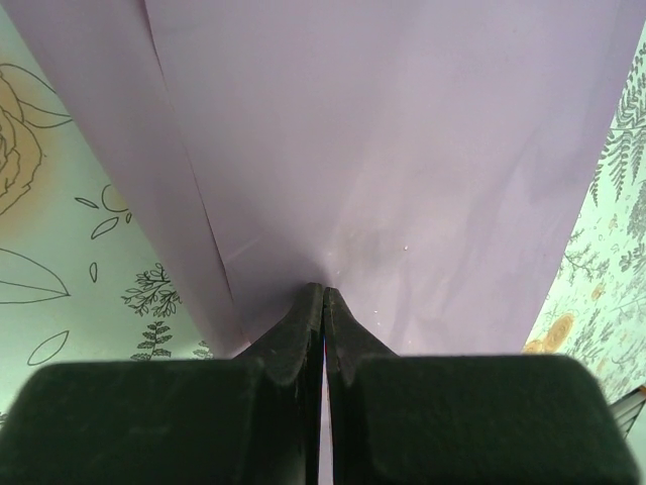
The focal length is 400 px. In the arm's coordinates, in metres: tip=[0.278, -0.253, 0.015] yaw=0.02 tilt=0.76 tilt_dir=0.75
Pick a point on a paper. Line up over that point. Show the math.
Paper: pixel (404, 152)
Spot straight below the gripper: (321, 292)
Offset right in the image: about 0.034 m
Offset up in the image: about 0.049 m
Image right, in the arm's axes = (cos(yaw), sin(yaw)) = (cos(0.02), sin(0.02)) = (1.000, 0.020)
Image up, in the arm's axes = (-sin(yaw), cos(yaw)) = (-0.020, 1.000)
Move = offset right * image right + offset up * image up = 0.034 * (1.000, 0.020) + 0.049 * (-0.020, 1.000) = (0.033, 0.050) m
Target = tip + move = (0.278, -0.253) + (0.033, 0.050) = (0.311, -0.203) m
Length of the move = sqrt(0.033^2 + 0.050^2) = 0.060 m
Lined up before the move (within 0.02 m)? 0.060 >= 0.02, so no
